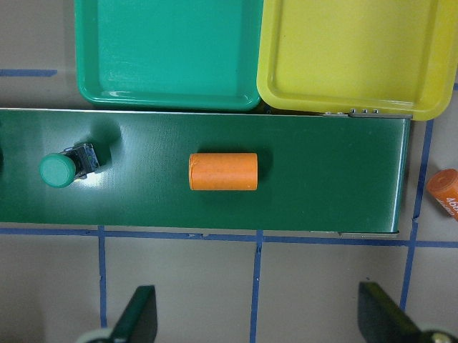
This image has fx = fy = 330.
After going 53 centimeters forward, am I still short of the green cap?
no
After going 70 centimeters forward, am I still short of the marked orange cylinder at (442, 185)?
no
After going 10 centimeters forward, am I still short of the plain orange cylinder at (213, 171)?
yes
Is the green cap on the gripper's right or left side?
left
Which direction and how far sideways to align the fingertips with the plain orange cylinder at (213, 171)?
3.2 centimeters to the left
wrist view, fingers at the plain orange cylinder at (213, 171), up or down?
up
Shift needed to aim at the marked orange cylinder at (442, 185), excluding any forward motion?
29.0 centimeters to the right, 0.3 centimeters up
